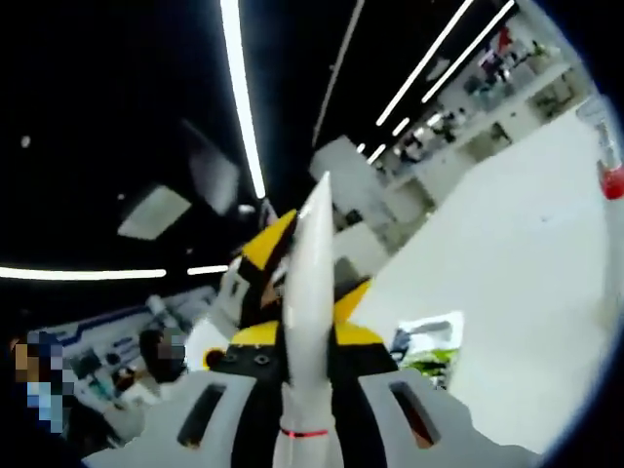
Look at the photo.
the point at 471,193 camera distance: 55 cm
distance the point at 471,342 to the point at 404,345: 12 cm
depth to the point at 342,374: 6 cm
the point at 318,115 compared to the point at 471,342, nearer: the point at 471,342
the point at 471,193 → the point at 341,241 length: 155 cm
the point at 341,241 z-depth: 207 cm
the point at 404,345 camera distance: 27 cm
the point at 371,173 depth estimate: 451 cm
